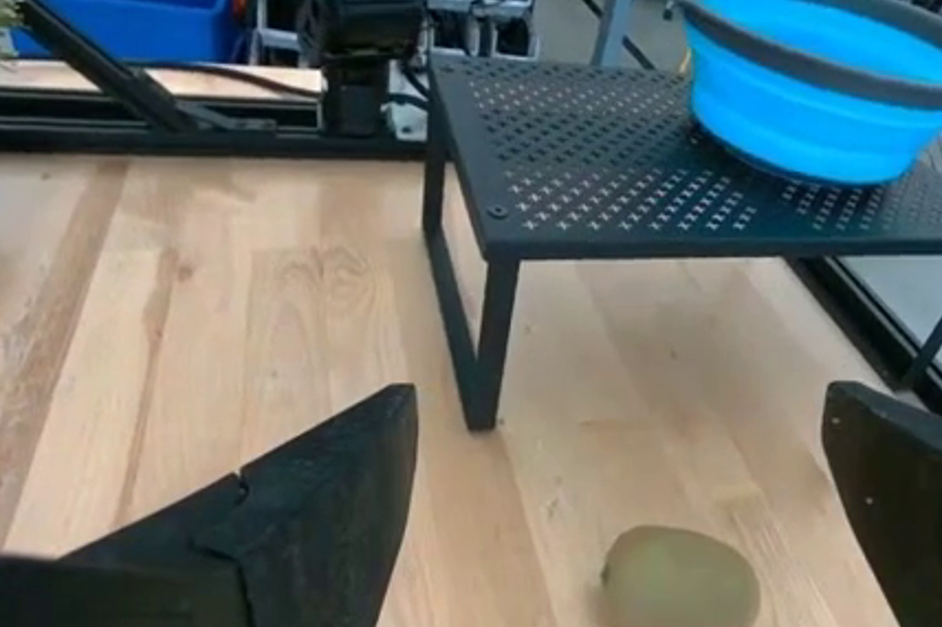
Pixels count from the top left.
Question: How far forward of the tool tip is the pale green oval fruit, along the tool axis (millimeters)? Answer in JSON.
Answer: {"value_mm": 148}

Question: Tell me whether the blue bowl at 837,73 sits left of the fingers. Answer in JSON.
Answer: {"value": false}

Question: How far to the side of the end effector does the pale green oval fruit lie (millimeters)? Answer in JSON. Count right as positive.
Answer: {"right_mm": 47}

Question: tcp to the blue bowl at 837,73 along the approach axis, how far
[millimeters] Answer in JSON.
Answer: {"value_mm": 264}

